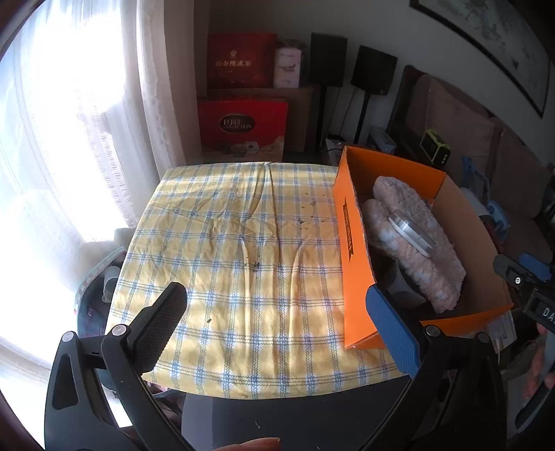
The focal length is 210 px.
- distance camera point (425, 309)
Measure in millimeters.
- About 198 mm.
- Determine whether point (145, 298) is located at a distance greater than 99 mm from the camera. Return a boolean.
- True
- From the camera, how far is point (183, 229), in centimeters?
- About 31.4 cm.
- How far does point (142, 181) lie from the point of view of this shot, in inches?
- About 17.6 in.
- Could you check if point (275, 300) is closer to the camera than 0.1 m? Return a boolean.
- False
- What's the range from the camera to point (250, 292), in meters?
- About 0.252 m.
